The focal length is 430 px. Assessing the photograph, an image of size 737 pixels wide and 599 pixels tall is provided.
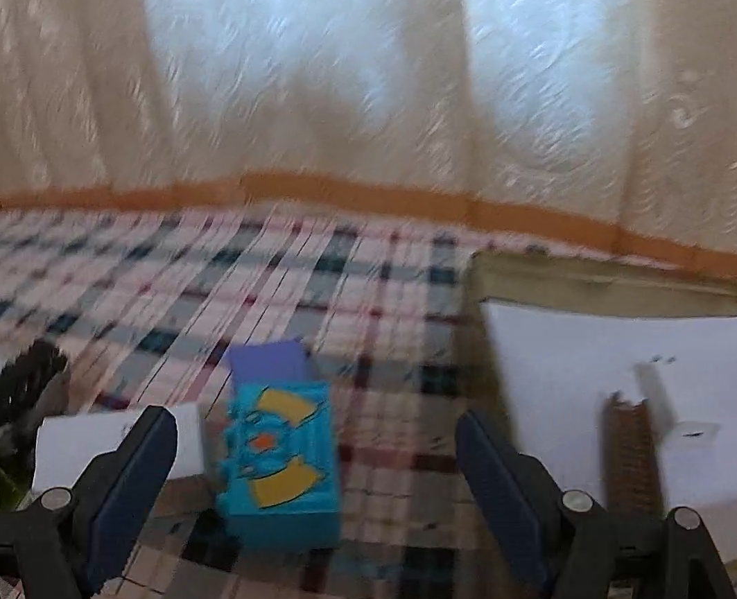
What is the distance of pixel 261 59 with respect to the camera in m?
0.329

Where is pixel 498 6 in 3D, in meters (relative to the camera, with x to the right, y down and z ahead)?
(0.109, -0.224, 0.263)

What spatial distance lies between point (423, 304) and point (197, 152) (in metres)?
0.251

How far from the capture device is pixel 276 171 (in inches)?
15.43

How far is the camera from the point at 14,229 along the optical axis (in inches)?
14.65

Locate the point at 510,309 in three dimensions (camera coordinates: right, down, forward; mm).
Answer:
(88, 6, 254)

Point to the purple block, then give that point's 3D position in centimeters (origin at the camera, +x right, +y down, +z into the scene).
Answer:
(272,362), at (-4.7, 3.1, 20.3)

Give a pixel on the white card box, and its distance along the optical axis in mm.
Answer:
(78, 445), 139 mm

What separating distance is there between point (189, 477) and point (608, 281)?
0.866 feet

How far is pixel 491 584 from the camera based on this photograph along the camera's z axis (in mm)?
129

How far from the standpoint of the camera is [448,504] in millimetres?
164

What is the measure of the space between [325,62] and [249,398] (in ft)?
0.939

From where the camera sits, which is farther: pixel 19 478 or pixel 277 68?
pixel 277 68

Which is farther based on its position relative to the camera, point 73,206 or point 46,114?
point 73,206

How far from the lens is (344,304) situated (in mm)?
281

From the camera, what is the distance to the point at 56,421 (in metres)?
0.146

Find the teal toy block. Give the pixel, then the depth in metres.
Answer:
(280,466), 0.141 metres

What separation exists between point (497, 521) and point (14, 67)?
564mm

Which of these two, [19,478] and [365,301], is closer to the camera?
[19,478]

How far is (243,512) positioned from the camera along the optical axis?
12.4cm
